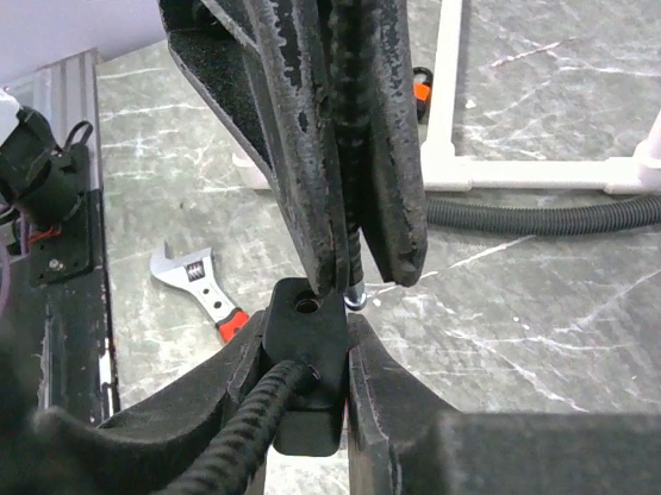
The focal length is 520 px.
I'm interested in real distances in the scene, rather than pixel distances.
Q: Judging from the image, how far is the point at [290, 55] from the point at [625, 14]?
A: Going straight from the point at [290, 55] to the point at [625, 14] covers 68.5 cm.
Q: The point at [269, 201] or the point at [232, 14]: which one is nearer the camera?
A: Of the point at [269, 201] and the point at [232, 14], the lower depth value goes to the point at [232, 14].
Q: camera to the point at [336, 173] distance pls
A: Seen from the camera, the point at [336, 173] lies at a depth of 7.7 cm.
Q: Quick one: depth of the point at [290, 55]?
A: From the look of it, the point at [290, 55] is 7.2 cm from the camera.
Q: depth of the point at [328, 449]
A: The point at [328, 449] lies at roughly 11.9 cm from the camera.
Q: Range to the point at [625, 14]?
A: From the viewpoint of this photo, the point at [625, 14] is 60.6 cm away.
